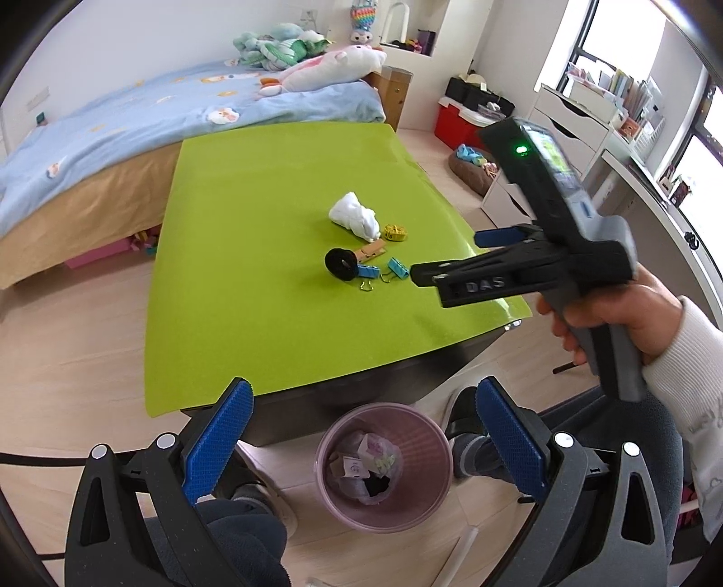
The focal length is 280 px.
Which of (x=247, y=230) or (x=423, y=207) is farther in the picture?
(x=423, y=207)

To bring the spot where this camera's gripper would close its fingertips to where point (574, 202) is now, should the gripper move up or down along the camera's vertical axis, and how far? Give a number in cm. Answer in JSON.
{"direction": "up", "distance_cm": 9.0}

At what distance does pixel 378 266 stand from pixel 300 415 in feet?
0.699

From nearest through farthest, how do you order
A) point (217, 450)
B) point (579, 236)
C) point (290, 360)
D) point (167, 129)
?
point (217, 450) → point (579, 236) → point (290, 360) → point (167, 129)

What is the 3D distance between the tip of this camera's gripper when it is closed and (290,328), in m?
0.147

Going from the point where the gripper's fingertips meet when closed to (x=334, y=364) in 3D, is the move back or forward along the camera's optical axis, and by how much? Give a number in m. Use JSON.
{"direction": "forward", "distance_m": 0.117}

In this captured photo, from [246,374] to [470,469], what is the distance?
458mm

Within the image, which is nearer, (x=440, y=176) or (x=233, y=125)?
(x=233, y=125)

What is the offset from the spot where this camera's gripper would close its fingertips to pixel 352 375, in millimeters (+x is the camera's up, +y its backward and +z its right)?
(-28, -118, -12)

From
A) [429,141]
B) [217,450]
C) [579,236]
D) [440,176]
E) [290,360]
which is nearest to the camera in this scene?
[217,450]

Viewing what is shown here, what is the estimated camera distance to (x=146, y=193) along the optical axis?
0.506 meters

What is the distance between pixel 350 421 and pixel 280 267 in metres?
0.256

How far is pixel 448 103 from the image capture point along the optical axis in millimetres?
1382

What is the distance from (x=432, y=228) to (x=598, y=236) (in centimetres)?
29.2

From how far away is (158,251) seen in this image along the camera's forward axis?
0.963 ft

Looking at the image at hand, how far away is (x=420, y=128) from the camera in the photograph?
1.637 metres

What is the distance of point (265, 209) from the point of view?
0.346m

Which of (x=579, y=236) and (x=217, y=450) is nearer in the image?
(x=217, y=450)

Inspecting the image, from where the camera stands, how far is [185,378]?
210mm

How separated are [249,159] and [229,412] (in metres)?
0.472

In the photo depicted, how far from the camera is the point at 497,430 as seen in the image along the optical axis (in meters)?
0.086

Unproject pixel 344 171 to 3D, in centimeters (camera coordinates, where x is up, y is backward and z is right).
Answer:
(22.9, -43.3, -3.6)

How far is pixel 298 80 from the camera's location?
1.764 ft

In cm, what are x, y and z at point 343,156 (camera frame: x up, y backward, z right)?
(27.7, -46.3, -4.1)

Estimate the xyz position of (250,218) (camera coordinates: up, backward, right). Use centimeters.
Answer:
(11.6, -33.2, -15.1)

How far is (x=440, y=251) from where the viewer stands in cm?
36.2

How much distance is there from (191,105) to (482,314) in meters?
0.885
